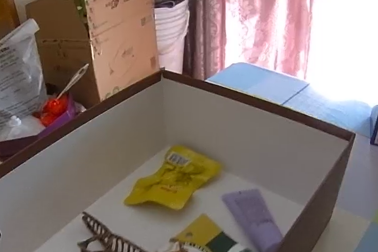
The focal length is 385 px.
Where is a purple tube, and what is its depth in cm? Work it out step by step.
Position in the image: (252, 217)
Edges: (241, 230), (270, 212)
Apparent size = sqrt((270 - 241)^2 + (230 - 212)^2) = 34 px
True size ≈ 3.7 cm
Depth = focal length * true size / apparent size = 385 * 3.7 / 34 = 41.9 cm
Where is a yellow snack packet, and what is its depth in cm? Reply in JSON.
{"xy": [176, 175], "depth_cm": 45.3}
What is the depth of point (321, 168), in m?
0.39
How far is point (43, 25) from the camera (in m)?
1.12
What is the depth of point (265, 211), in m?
0.41
